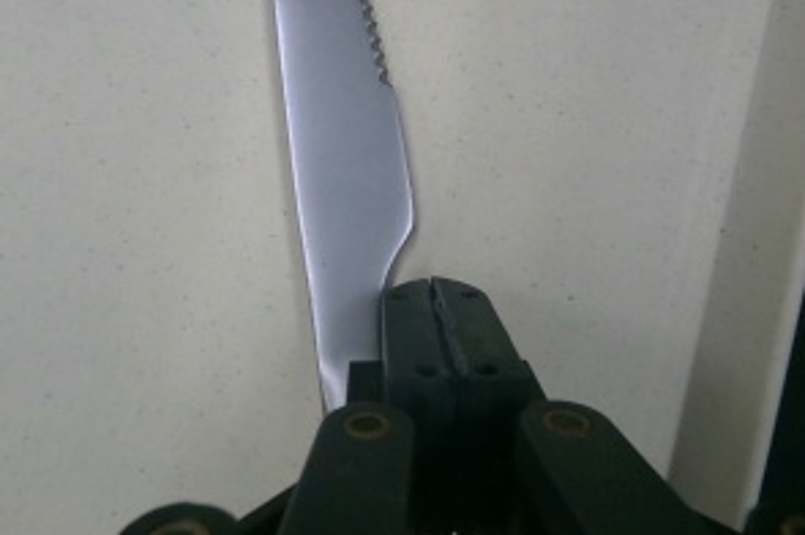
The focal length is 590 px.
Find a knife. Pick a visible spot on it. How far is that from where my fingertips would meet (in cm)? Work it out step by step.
Where the fingertips would meet: pixel (432, 326), depth ~ 11.4 cm
Knife: pixel (345, 126), depth ~ 11.2 cm
Ahead = object depth - fingertip depth = 11.2 - 11.4 = -0.2 cm
Right of the fingertips ~ -1.6 cm
Down from the fingertips ~ -3.8 cm
Straight-line distance = sqrt(ahead**2 + right**2 + down**2) = sqrt((-0.2)**2 + (-1.6)**2 + (-3.8)**2) = 4.1 cm
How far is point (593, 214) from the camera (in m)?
0.115
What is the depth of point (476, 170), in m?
0.114
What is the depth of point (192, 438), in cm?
11.1
